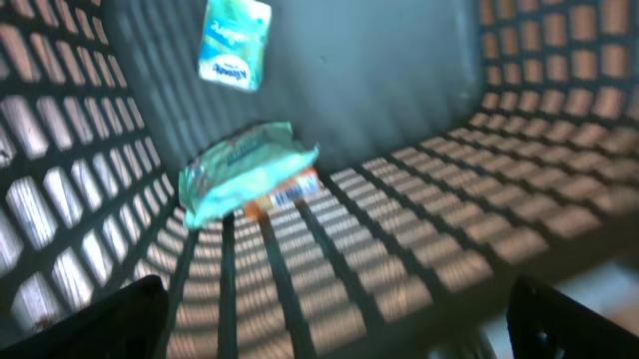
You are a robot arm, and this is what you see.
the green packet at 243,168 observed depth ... 280 millimeters
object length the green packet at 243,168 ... 115 millimeters
